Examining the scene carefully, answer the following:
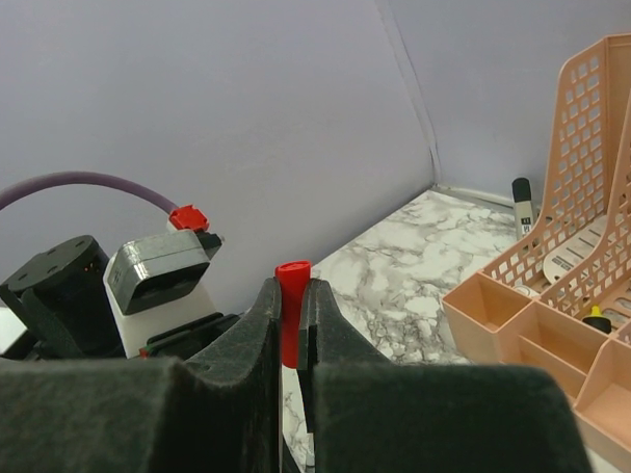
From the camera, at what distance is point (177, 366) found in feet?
0.11

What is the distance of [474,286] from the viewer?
507mm

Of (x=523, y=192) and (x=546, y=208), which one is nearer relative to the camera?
(x=546, y=208)

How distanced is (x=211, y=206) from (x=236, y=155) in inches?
3.98

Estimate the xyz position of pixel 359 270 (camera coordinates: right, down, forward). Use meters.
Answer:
(0.080, 0.063, 0.756)

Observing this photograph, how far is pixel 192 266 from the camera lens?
21.1cm

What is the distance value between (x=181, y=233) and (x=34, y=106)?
0.51 meters

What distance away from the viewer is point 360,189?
85.8cm

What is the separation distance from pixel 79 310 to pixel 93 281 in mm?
20

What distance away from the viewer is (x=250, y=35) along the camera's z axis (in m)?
0.68

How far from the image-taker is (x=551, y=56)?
551mm

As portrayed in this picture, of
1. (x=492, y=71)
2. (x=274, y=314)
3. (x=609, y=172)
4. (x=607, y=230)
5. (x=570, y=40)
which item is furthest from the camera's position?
(x=492, y=71)

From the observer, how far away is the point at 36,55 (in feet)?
1.83

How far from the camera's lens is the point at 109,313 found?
0.27 metres

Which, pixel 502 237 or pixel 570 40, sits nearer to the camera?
pixel 570 40

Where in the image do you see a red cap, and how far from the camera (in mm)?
(291, 274), 136 mm

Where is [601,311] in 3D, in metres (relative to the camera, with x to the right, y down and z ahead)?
(0.343, 0.090, 0.484)

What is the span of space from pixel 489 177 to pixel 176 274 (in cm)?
71.7
